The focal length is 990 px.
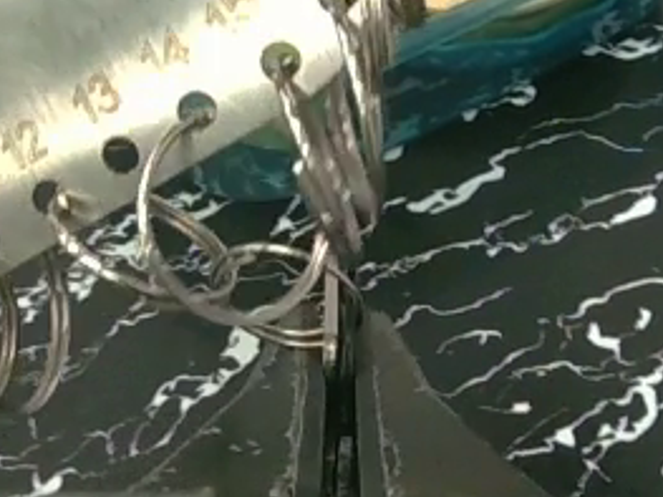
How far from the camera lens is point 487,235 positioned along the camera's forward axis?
0.455 m

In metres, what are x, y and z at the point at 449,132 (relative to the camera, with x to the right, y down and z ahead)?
(0.061, -0.060, 0.507)

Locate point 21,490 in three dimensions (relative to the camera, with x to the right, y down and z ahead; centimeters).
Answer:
(-12.2, 9.5, 39.5)

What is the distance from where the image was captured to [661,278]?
424 millimetres

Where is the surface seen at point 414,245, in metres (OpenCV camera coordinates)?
(0.039, -0.001, 0.457)

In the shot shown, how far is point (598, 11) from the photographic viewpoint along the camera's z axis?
0.510m

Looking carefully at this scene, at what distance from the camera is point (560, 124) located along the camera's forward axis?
0.501 meters

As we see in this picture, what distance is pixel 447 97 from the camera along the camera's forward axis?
0.492m

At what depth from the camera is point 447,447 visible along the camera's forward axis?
0.094 meters

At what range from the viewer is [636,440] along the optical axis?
0.374 metres

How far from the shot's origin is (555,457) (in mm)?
374

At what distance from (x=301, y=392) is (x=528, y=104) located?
0.425 meters

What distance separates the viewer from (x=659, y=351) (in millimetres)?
400

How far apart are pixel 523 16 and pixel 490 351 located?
0.554 ft

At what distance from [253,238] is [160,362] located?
3.07 inches
